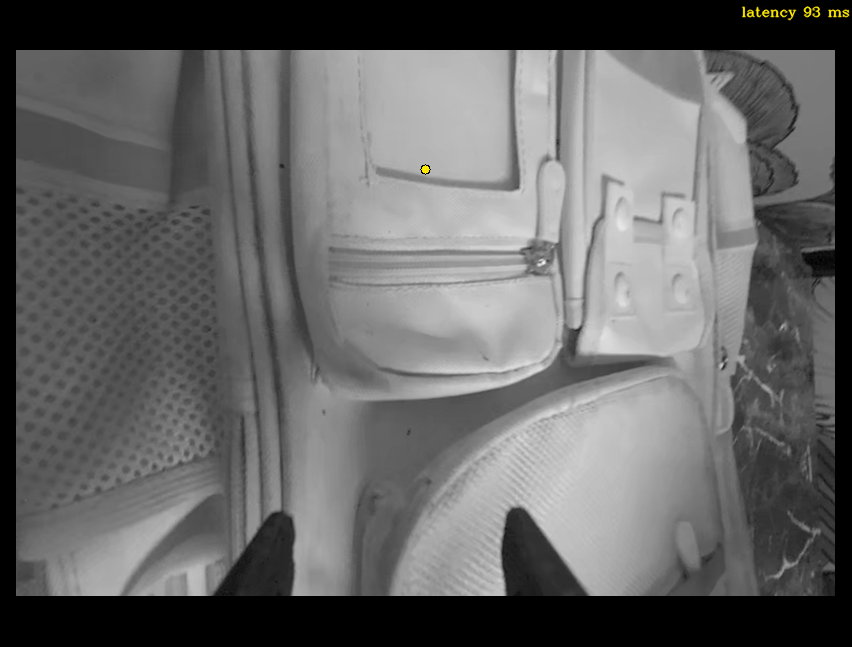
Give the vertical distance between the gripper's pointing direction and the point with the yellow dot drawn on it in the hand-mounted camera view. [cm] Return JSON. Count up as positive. {"up_cm": 5.2}
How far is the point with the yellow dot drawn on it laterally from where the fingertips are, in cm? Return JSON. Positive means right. {"right_cm": 1.2}
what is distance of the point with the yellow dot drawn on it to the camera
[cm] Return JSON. {"estimate_cm": 14.5}
